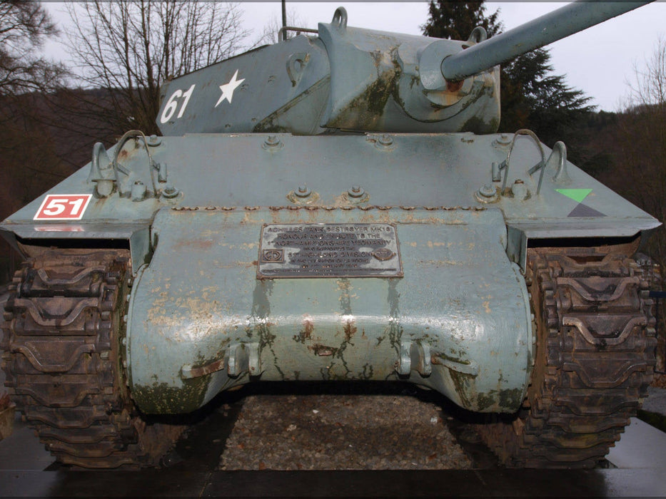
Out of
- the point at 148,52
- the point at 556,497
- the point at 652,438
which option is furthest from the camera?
the point at 148,52

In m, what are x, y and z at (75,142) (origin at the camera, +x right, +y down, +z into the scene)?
(-6.98, -2.91, 16.75)

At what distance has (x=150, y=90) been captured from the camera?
15.5 metres

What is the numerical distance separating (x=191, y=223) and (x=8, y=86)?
1861 cm

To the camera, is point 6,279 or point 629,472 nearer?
point 629,472

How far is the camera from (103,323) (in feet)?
9.67

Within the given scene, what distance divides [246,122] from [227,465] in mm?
2641

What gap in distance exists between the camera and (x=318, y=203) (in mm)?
3583

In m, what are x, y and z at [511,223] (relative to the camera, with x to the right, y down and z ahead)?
(0.99, -0.14, 3.41)

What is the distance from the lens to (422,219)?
3440 millimetres

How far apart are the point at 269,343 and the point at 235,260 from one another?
485mm

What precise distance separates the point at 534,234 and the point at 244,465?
7.93 feet

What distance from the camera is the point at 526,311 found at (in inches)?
118

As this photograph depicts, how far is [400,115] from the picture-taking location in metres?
4.42

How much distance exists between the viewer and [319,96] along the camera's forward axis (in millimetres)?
4666

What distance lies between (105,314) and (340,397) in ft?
10.1

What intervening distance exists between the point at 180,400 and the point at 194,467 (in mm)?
1078

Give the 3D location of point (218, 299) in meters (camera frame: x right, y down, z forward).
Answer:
(-0.56, 0.24, 3.00)

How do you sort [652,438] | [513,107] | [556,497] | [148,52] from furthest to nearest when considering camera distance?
[513,107], [148,52], [652,438], [556,497]

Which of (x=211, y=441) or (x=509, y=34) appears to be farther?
(x=211, y=441)

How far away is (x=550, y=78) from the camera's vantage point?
1928 cm

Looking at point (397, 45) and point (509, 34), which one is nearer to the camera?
point (509, 34)

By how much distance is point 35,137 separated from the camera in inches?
784
